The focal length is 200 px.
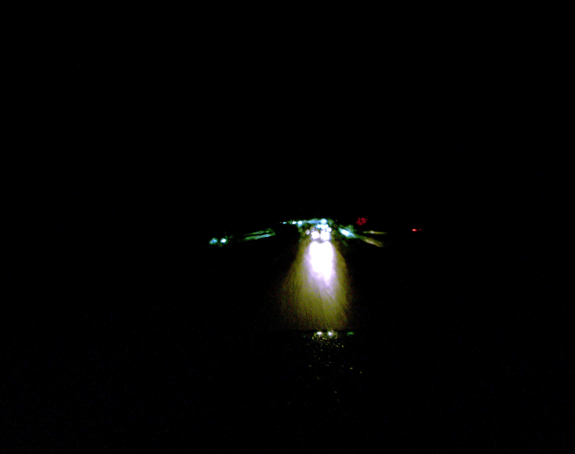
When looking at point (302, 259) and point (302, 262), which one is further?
point (302, 259)

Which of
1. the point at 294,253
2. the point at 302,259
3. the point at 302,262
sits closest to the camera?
the point at 302,262

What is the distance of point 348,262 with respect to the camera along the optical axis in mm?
9032

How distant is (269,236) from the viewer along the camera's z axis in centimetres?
2507

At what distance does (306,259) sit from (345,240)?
36.8 feet

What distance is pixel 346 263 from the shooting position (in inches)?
348

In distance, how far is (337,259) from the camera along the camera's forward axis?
32.6 ft

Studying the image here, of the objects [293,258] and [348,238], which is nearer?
[293,258]

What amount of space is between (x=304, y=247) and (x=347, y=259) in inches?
222

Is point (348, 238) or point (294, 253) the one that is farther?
point (348, 238)

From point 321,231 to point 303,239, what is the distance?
2.35 m

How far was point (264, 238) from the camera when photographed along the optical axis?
24.6m

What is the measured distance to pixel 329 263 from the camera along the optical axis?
29.3ft

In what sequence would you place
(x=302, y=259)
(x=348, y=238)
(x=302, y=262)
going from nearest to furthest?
1. (x=302, y=262)
2. (x=302, y=259)
3. (x=348, y=238)

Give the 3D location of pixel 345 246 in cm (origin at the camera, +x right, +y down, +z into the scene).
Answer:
(442, 132, 1583)

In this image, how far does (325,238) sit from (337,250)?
931 cm

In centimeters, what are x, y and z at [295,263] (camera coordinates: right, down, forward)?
(33, 159, 951)

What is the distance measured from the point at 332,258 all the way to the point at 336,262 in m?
1.13

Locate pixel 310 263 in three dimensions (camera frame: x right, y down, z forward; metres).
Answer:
(0.97, 1.52, 9.03)

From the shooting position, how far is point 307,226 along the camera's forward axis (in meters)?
60.4

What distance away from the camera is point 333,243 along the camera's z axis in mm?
17490

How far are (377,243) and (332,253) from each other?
8.17ft

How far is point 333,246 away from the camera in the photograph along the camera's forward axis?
15.3m
